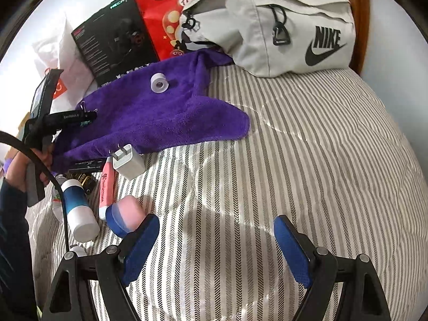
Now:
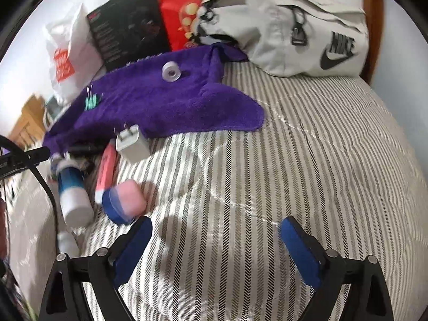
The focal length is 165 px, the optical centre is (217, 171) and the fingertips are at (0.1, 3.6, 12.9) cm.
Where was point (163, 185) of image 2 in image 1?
[159, 198]
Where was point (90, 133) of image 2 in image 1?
[88, 152]
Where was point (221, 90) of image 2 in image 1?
[205, 104]
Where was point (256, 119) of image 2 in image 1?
[241, 128]
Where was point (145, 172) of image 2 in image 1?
[142, 187]
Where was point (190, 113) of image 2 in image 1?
[178, 129]
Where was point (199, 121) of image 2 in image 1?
[187, 135]
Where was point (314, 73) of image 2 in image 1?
[300, 70]
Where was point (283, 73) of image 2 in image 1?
[268, 74]
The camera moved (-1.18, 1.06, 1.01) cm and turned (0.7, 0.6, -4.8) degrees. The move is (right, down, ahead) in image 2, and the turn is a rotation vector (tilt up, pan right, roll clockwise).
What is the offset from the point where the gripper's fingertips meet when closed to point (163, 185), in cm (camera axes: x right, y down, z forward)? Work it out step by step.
Same point in image 1: (159, 198)
Lens distortion: too large to triangulate
Depth by eye ≈ 13.9 cm
Right of the camera ≈ -4.7 cm
Down from the camera ≈ 1.2 cm
From the fingertips = (right, down, depth) − fingertips = (-4.7, 1.2, 13.9) − (0.1, 3.6, 12.9) = (-4.8, -2.4, 1.0) cm
Would closing now pinch that exact spot? no
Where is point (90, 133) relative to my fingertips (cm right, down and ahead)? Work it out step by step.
Same point in image 1: (88, 152)
Lens distortion: too large to triangulate
Depth by eye ≈ 16.3 cm
Right of the camera ≈ -16.3 cm
Down from the camera ≈ -5.0 cm
From the fingertips = (right, down, depth) − fingertips = (-16.3, -5.0, 16.3) − (0.1, 3.6, 12.9) = (-16.4, -8.6, 3.4) cm
Would closing now pinch that exact spot? no
